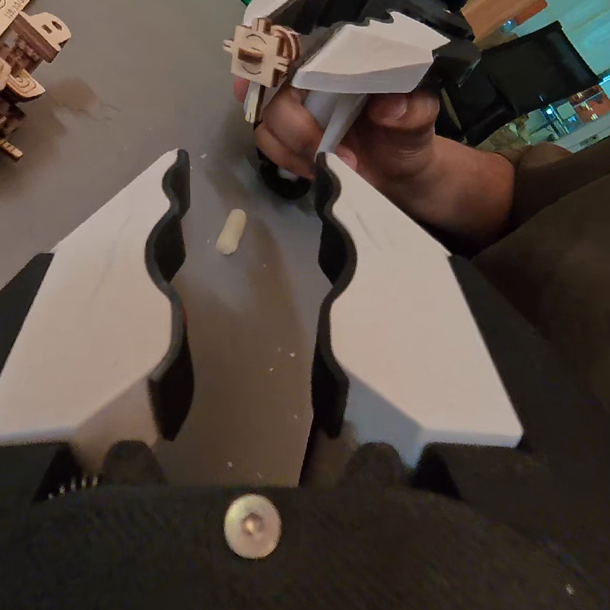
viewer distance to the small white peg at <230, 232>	0.225 metres
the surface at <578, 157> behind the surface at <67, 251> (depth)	0.251 metres
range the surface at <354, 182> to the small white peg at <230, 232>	0.121 metres
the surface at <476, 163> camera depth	0.349 metres
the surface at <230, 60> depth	0.304 metres
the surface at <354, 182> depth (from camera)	0.114 metres
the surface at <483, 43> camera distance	3.024 metres
